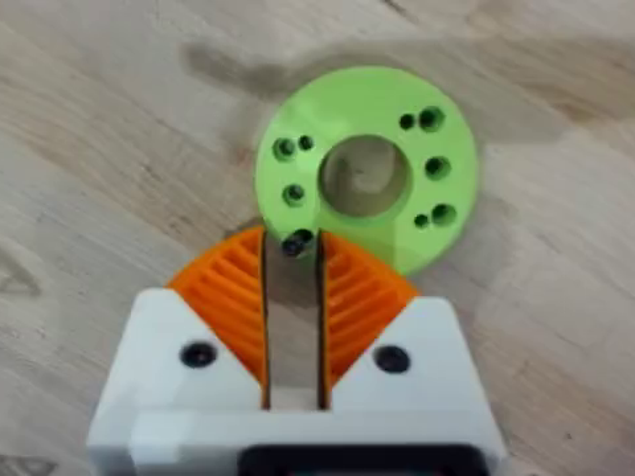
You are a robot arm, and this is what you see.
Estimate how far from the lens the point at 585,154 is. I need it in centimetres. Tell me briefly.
Around 21.0 cm.

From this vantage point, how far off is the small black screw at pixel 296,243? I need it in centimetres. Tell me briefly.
Depth: 20.1 cm.

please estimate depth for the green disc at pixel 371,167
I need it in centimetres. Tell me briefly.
Its depth is about 21.3 cm.

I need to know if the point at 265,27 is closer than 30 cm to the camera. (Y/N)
Y

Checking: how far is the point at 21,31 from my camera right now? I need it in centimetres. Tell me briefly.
It's about 20.4 cm away.

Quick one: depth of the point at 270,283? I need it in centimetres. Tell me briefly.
Close to 22.9 cm.

